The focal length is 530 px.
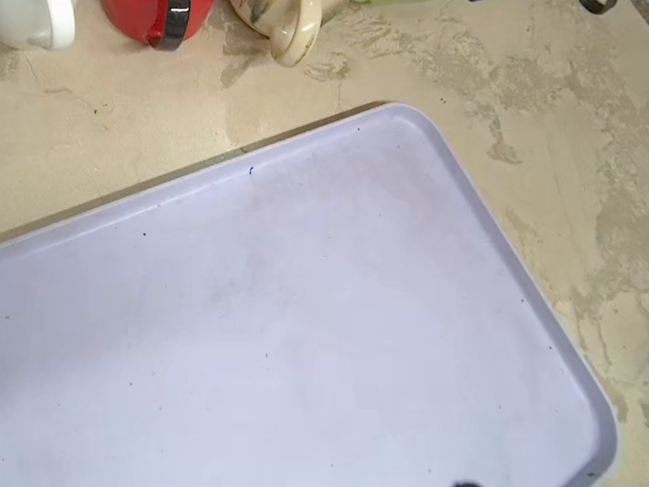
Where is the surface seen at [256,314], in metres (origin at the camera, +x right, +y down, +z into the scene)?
(-0.045, 0.040, 0.340)

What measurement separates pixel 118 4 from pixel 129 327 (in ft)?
0.677

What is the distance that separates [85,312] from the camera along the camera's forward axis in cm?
28.8

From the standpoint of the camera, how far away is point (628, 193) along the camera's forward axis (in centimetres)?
55.2

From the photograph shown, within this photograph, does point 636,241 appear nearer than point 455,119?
No

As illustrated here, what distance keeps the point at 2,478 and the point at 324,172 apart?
10.55 inches

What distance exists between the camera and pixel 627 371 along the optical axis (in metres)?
0.473

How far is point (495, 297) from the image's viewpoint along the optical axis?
434 millimetres

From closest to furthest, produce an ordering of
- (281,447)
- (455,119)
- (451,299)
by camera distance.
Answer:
(281,447) → (451,299) → (455,119)

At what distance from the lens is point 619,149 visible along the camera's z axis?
0.569 m

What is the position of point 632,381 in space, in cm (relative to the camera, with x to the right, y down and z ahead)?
(21.6, 8.8, 47.2)

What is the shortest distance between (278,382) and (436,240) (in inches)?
6.46

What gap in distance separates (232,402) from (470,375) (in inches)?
6.68

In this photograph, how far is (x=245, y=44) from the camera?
406 mm

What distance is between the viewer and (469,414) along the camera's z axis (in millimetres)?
392

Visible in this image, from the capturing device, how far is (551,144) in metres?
0.528

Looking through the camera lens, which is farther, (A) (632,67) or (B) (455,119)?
(A) (632,67)

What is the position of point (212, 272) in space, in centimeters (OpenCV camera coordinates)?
(-7.3, 1.7, 33.3)

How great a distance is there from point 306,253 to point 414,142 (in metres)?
0.141

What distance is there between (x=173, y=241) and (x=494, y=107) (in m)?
0.328

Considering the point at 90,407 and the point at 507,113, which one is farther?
the point at 507,113

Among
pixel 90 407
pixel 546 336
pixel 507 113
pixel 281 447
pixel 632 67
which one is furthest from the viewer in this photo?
pixel 632 67

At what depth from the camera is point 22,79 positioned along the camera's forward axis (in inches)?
12.18
